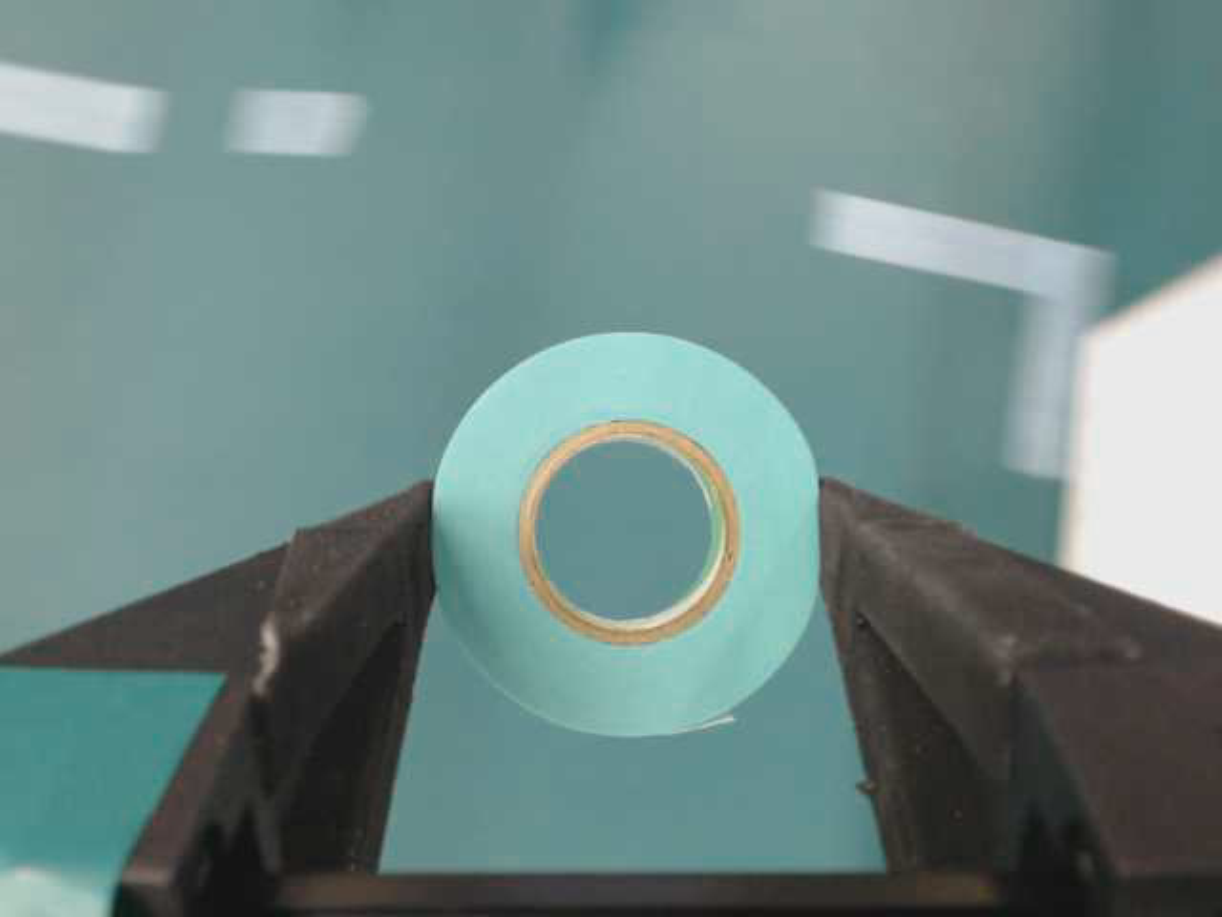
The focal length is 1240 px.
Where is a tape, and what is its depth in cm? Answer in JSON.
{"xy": [659, 673], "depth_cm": 16.7}
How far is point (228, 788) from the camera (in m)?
0.082
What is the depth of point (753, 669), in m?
0.166
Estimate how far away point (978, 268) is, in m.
0.374
